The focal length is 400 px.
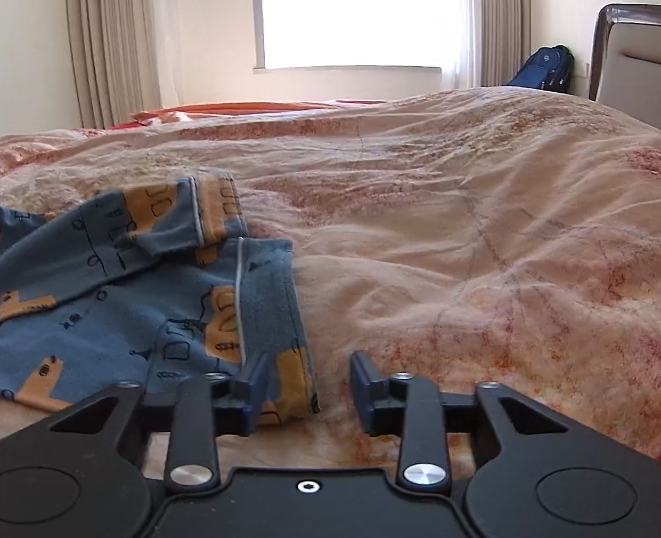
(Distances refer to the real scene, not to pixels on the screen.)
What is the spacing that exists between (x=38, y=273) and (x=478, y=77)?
272.1cm

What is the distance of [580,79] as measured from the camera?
5.634ft

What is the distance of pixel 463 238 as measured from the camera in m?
0.266

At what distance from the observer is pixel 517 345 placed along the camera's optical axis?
164mm

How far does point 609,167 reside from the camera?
0.226 meters

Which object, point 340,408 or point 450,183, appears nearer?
point 340,408

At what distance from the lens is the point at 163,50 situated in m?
2.183

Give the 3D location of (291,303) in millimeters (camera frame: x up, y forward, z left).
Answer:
(-17, 196, 19)

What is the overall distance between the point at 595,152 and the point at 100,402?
1.083 feet

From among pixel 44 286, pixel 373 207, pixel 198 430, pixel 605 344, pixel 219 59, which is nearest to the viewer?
pixel 198 430

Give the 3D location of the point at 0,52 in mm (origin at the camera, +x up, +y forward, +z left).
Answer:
(1240, 1420, 1864)

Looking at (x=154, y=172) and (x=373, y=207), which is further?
(x=154, y=172)

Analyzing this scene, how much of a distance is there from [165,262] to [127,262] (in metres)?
0.030

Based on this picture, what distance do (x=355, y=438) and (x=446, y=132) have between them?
375 mm

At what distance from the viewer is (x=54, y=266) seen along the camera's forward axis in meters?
0.246

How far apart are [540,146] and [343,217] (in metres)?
0.176

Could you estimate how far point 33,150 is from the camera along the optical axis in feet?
1.945

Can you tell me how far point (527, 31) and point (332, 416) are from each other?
294.0cm

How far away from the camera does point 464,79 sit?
7.752 feet

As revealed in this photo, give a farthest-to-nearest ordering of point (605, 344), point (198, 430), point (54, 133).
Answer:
point (54, 133)
point (605, 344)
point (198, 430)

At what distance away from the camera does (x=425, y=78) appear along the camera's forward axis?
100.24 inches

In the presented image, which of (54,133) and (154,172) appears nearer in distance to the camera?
(154,172)

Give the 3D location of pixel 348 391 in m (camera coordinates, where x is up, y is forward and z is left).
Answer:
(-0.053, 0.168, -0.008)
